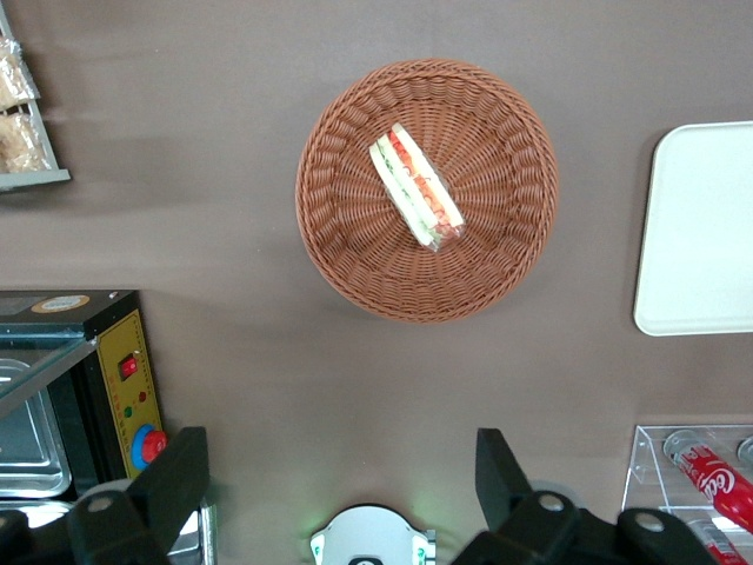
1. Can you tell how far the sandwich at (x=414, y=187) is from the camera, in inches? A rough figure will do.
I'd say 18 in.
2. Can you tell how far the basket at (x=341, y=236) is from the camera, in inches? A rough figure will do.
I'd say 22 in.
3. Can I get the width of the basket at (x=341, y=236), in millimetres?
289 mm
